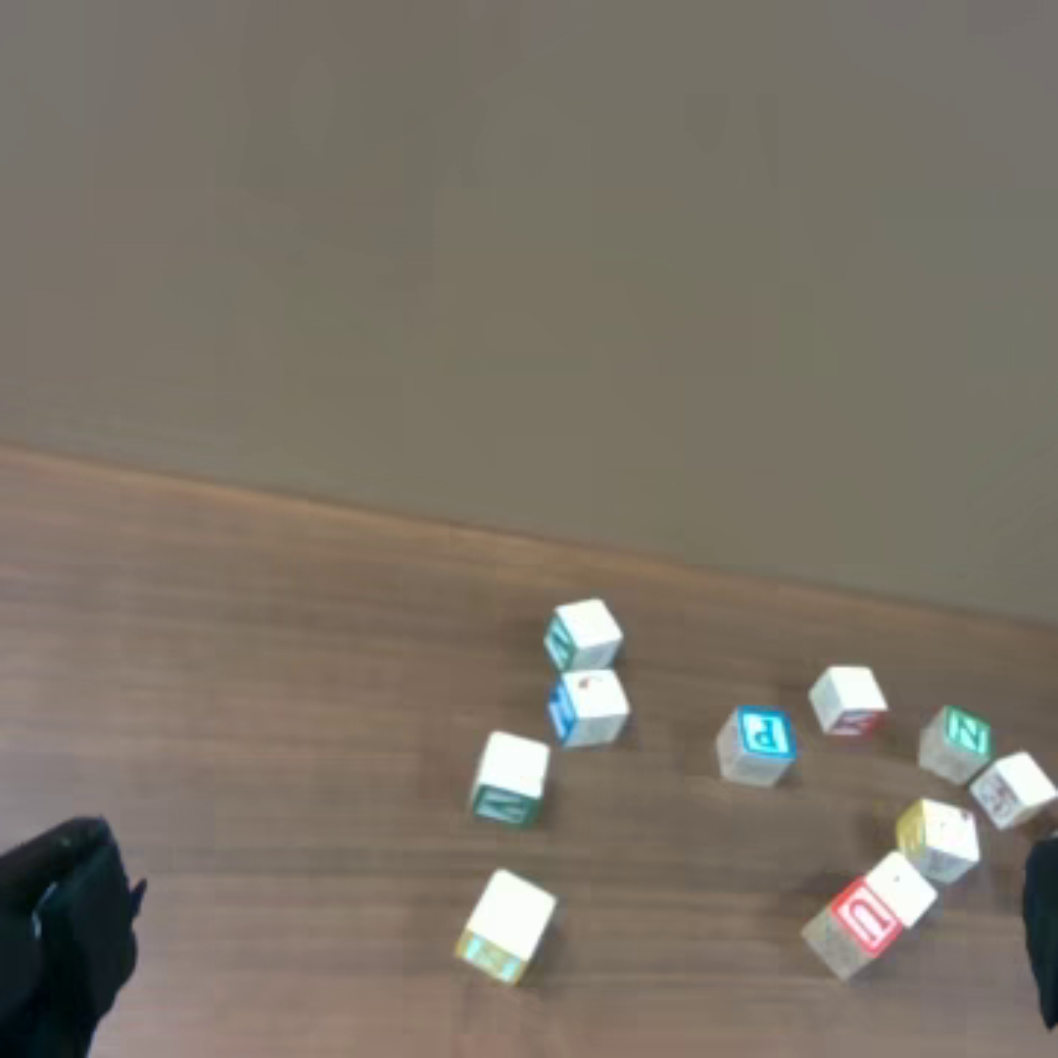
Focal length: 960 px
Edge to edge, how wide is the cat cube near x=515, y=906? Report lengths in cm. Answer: about 3.0 cm
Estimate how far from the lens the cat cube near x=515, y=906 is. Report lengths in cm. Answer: about 41.1 cm
